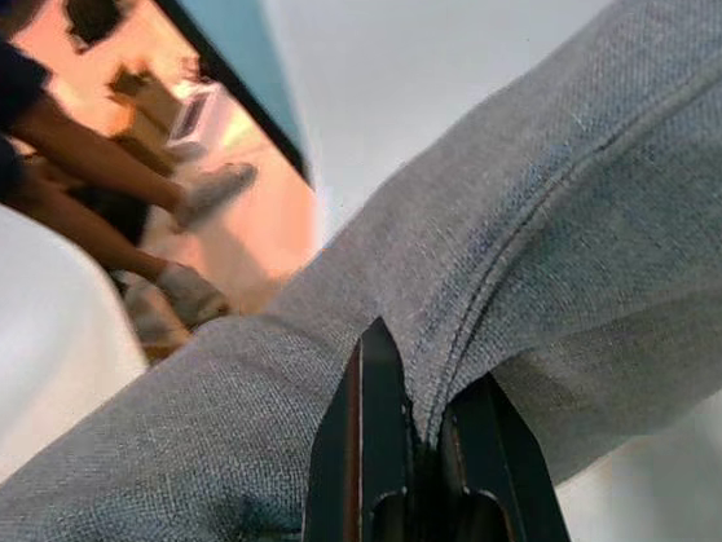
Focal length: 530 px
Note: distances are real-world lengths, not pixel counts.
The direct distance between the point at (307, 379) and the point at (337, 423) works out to 3.3 cm.
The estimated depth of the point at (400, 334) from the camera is 8.3 cm.
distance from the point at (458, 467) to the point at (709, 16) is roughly 7.5 cm
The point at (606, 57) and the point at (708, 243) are 3.3 cm apart.
